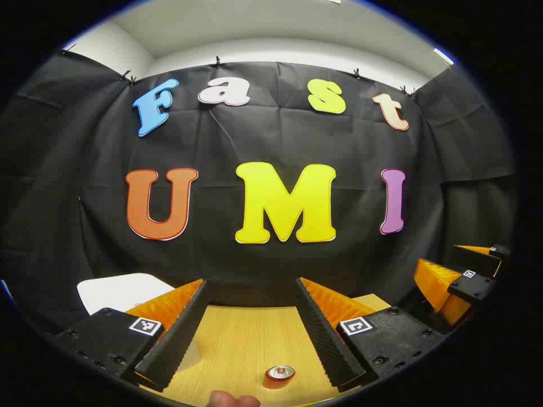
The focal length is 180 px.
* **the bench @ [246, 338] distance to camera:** 40.7 centimeters.
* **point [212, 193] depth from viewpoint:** 56.2 centimeters.
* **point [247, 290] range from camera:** 56.4 centimeters.
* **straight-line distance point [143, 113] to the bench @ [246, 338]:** 107.2 centimeters.
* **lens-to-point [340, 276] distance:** 58.3 centimeters.
